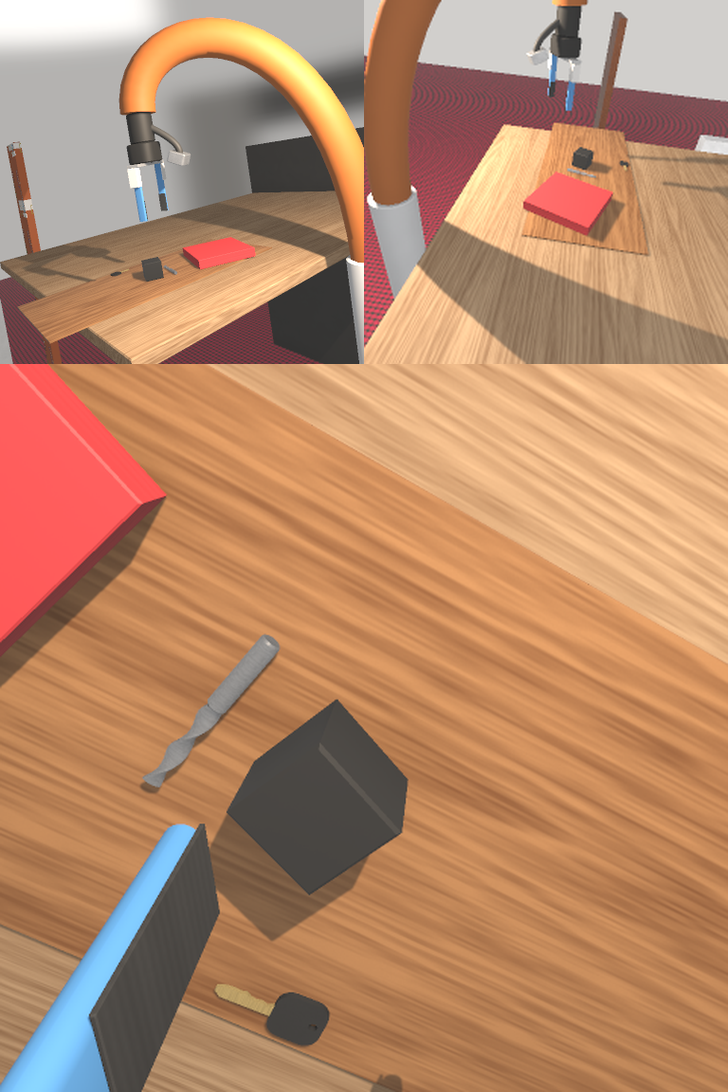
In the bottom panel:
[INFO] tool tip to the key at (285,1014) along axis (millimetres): 155
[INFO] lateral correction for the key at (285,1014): left
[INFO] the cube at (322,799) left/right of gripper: left
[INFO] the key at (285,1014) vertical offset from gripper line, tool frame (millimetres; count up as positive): -179
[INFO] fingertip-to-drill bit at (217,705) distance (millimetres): 177
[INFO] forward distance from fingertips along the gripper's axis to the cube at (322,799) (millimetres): 115
